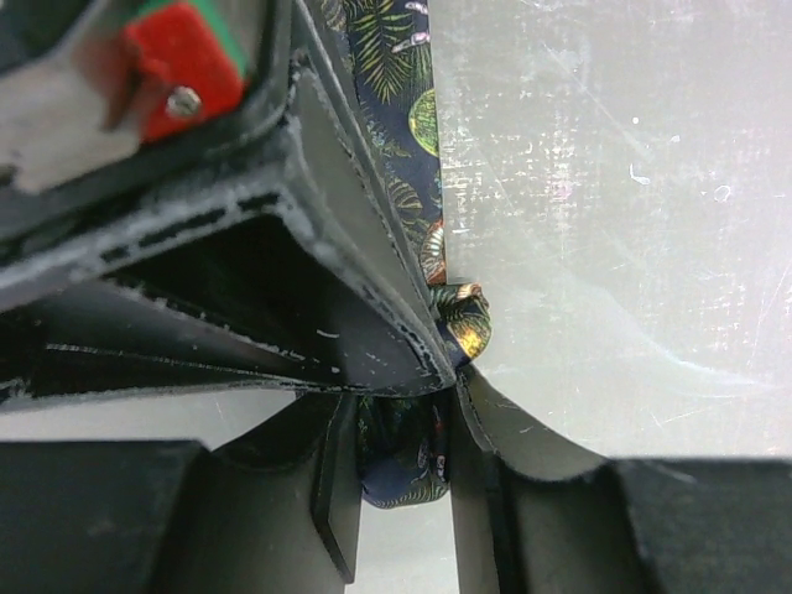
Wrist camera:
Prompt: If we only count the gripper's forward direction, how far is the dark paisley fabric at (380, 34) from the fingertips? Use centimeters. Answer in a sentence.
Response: The forward offset of the dark paisley fabric at (380, 34) from the gripper's fingertips along the gripper's pointing direction is 4.4 cm.

